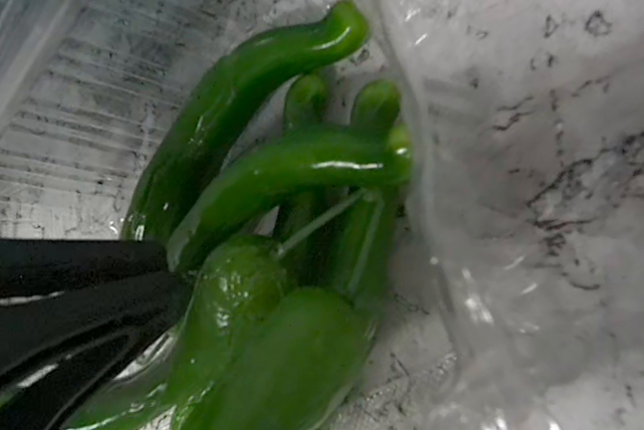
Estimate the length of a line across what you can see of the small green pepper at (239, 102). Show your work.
True size ≈ 7.9 cm
Opposite edges: (128, 211), (344, 0)
Size in pixels = √((344 − 128)² + (211 − 0)²) = 302 px
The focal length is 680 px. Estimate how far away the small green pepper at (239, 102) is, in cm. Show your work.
Depth = focal length × true size / size in pixels = 680 × 7.9 / 302 = 17.8 cm
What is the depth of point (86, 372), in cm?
14.3
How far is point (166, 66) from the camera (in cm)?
22.8
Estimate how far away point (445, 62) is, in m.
0.15
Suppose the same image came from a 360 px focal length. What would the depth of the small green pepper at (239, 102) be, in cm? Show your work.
Depth = focal length × true size / size in pixels = 360 × 7.9 / 302 = 9.4 cm
